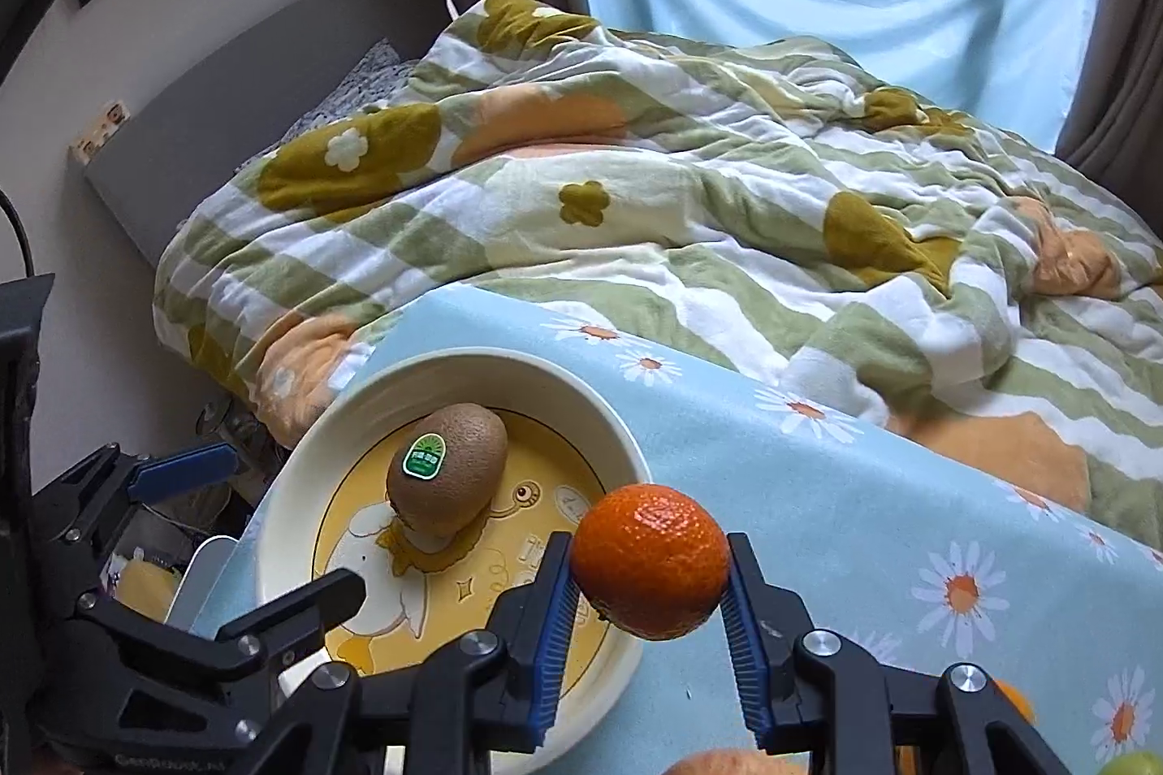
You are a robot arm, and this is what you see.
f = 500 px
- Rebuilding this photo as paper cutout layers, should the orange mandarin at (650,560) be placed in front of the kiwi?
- yes
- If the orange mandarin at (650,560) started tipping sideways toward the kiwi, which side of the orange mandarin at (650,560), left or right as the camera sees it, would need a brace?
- left
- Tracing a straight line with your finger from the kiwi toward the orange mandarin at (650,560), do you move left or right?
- right
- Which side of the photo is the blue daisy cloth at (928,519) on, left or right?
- right
